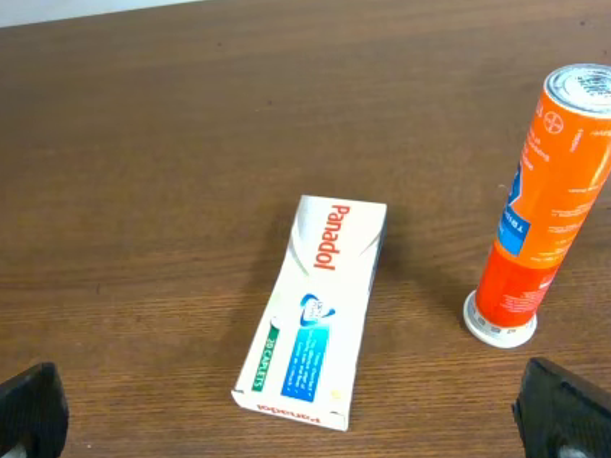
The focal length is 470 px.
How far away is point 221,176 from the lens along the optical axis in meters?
0.340

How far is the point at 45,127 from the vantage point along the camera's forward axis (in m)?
0.409

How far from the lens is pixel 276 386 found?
0.204 metres

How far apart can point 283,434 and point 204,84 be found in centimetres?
32.1

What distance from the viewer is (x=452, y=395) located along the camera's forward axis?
220 millimetres

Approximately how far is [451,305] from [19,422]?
214 millimetres

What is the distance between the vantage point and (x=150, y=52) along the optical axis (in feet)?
1.577

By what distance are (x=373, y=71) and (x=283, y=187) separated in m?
0.158

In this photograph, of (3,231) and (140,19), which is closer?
(3,231)

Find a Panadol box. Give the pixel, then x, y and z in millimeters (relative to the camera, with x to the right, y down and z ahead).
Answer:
[312, 314], at (3, 40, 222)

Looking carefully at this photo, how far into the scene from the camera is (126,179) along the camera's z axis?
34.9 cm

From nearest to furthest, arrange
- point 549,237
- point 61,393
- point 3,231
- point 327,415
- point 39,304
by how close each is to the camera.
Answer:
point 61,393 < point 549,237 < point 327,415 < point 39,304 < point 3,231

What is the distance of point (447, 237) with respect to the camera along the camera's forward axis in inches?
11.11

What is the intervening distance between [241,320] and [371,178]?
0.133m

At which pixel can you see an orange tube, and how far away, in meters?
[551,207], 0.163 meters

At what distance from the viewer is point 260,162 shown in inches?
13.60

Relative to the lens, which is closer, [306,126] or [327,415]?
[327,415]

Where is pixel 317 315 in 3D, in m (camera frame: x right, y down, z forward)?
(0.005, 0.041, 0.221)

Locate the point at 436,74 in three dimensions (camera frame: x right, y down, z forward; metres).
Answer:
(0.112, -0.132, 0.398)
